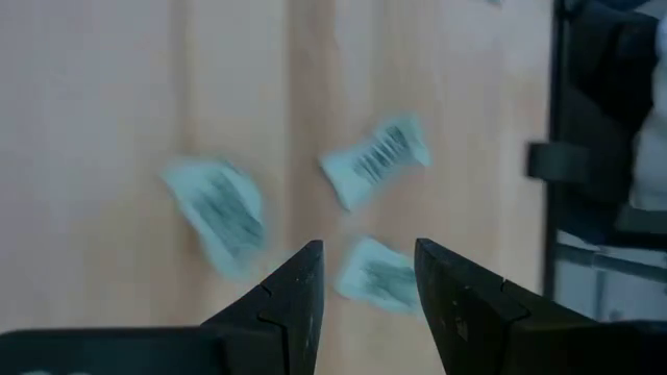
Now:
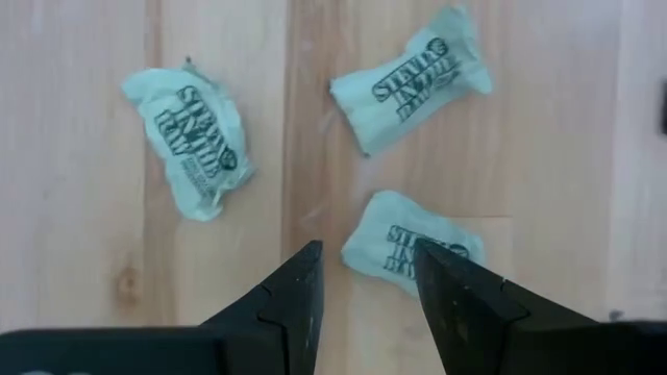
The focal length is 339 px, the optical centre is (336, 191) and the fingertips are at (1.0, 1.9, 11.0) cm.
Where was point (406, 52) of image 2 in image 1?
[375, 138]
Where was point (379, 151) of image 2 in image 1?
[356, 207]
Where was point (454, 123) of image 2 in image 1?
[405, 188]
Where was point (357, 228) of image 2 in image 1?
[342, 265]
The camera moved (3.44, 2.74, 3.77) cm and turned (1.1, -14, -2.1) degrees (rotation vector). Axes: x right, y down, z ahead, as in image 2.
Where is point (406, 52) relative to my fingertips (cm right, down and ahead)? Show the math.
In image 1: (375, 138)
Lens distortion: small
Without the rotation = (375, 138) rotated by (-1.1, 14, 2.1) degrees = (465, 145)
Parallax in y = 145 − 52 = 93 px
Pixels from centre = 145 − 191 = -46 px
Depth = (focal length × move down − pixels from centre × move ahead) ÷ parallax = (339 × 2.74 − (-46) × 3.77) ÷ 93 = (928.86 − (-173.42)) ÷ 93 = 1102.28 ÷ 93 = 11.9 cm
Right of the camera = (x − centre x) × depth ÷ focal length = (406 − 336) × 11.9 ÷ 339 = 2.5 cm
Down from the camera = (y − centre y) × depth ÷ focal length = (52 − 191) × 11.9 ÷ 339 = -4.9 cm
Offset = (right, down, depth) − fingertips = (2.5, -4.9, 11.9) − (1.0, 1.9, 11.0) = (1.5, -6.8, 0.9) cm
Between the fingers? no
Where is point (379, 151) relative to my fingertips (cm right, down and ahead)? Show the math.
In image 1: (356, 207)
Lens distortion: small
Without the rotation = (356, 207) rotated by (-1.1, 14, 2.1) degrees = (441, 217)
Parallax in y = 217 − 151 = 66 px
Pixels from centre = 217 − 191 = 26 px
Depth = (focal length × move down − pixels from centre × move ahead) ÷ parallax = (339 × 2.74 − 26 × 3.77) ÷ 66 = (928.86 − 98.02) ÷ 66 = 830.84 ÷ 66 = 12.6 cm
Right of the camera = (x − centre x) × depth ÷ focal length = (379 − 336) × 12.6 ÷ 339 = 1.6 cm
Down from the camera = (y − centre y) × depth ÷ focal length = (151 − 191) × 12.6 ÷ 339 = -1.5 cm
Offset = (right, down, depth) − fingertips = (1.6, -1.5, 12.6) − (1.0, 1.9, 11.0) = (0.6, -3.4, 1.6) cm
Between the fingers? no
